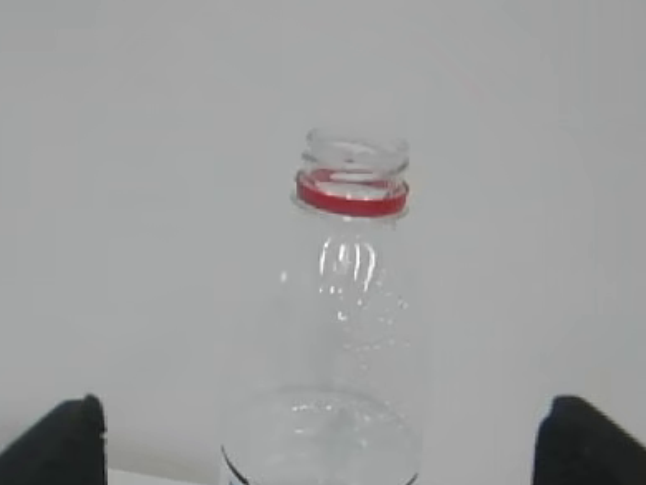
How much distance separates the camera from the point at 121,187 in cm? A rough figure will do. Tell me briefly.
Roughly 39 centimetres from the viewpoint.
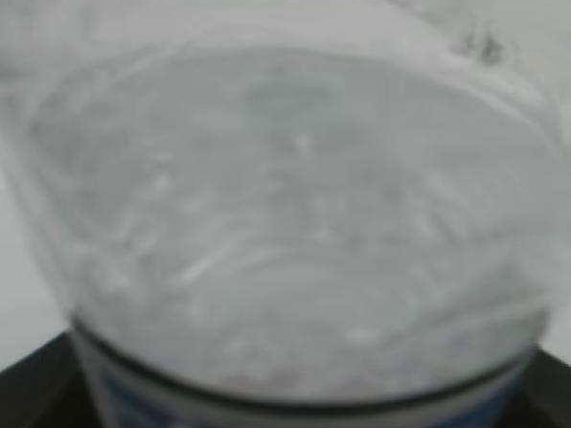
How much distance separates the camera from the point at 31,400 in cm? A rough figure will do. Tell me briefly.
Roughly 7 centimetres from the viewpoint.
